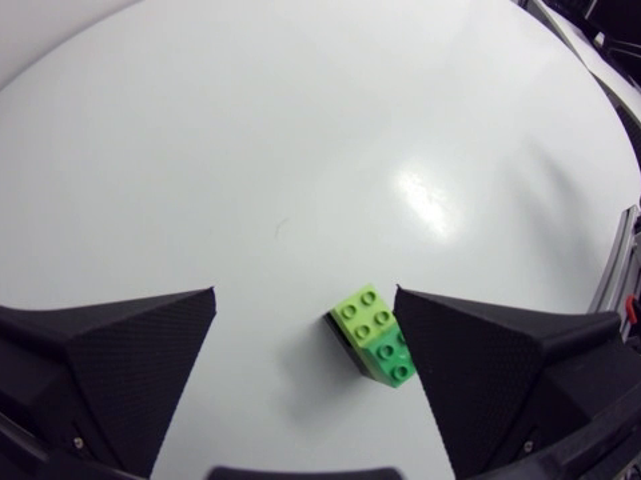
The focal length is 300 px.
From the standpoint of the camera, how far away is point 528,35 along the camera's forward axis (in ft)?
1.649

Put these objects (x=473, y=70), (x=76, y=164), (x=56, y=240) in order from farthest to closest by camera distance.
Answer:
(x=473, y=70), (x=76, y=164), (x=56, y=240)

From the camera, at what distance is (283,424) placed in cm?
21.3

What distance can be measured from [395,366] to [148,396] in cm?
14.8

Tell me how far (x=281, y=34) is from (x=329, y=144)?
21.0cm

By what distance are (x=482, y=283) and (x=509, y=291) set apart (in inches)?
1.51

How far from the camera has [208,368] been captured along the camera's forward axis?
0.723ft

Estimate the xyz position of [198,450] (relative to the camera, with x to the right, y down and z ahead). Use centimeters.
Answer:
(-9.8, 18.0, 19.5)

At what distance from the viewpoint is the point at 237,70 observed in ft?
1.057

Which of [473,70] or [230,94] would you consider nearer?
[230,94]

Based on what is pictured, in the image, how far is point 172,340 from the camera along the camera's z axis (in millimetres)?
80

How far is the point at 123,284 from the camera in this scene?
9.05 inches

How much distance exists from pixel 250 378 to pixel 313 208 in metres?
0.158

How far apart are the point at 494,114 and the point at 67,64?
685 mm

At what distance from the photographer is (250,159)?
0.284 meters

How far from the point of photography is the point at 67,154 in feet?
0.852

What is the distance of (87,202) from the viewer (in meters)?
0.247

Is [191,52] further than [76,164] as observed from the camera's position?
Yes

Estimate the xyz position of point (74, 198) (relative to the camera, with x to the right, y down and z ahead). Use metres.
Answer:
(-0.265, -0.040, 0.246)

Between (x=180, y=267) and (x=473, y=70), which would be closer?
(x=180, y=267)

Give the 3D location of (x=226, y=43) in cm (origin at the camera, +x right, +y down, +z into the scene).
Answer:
(-12.7, -26.8, 33.8)

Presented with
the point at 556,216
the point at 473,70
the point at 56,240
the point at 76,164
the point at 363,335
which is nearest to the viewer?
the point at 363,335

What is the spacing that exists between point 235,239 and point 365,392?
172 millimetres
